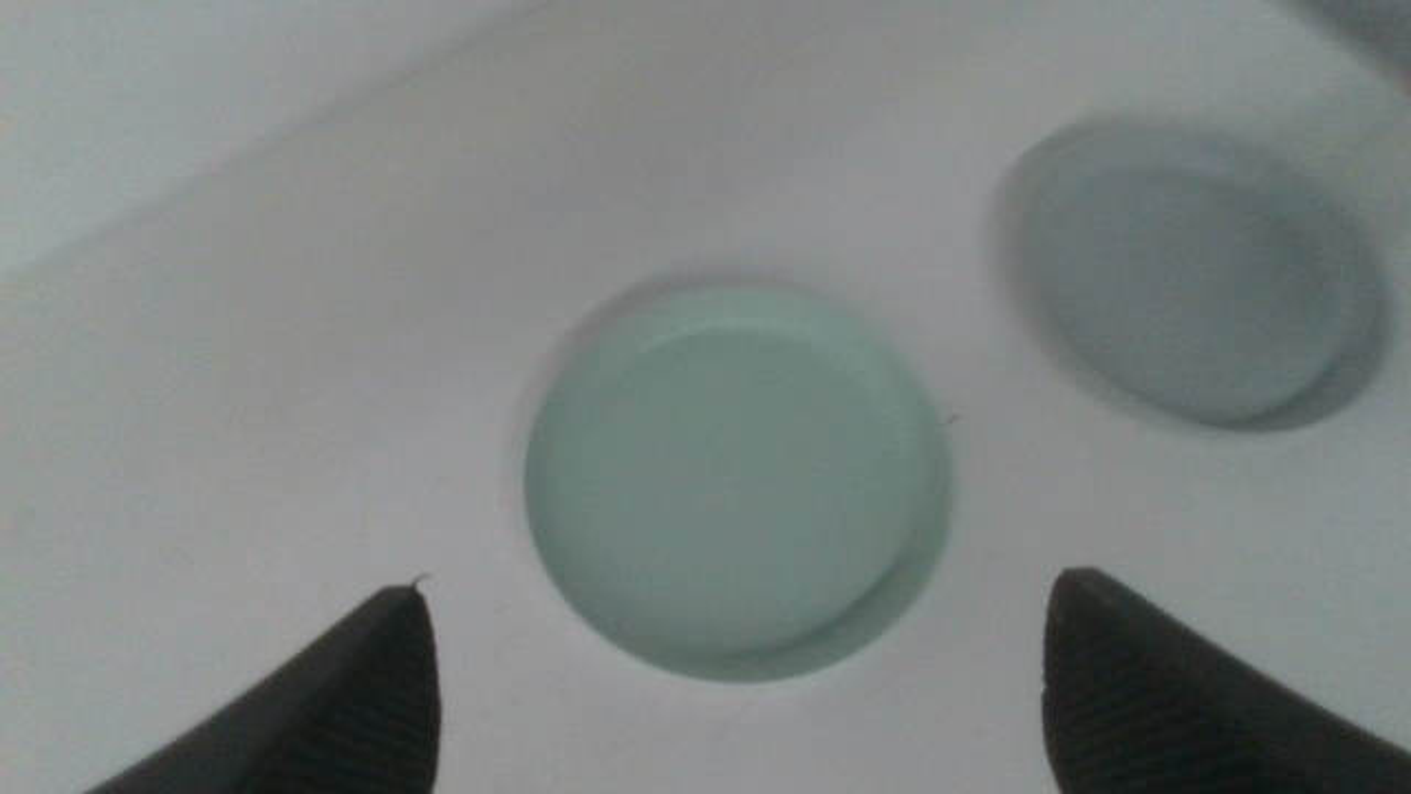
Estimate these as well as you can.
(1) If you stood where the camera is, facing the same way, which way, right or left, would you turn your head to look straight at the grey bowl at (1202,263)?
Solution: Right.
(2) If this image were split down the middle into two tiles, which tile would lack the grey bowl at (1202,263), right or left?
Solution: Left.
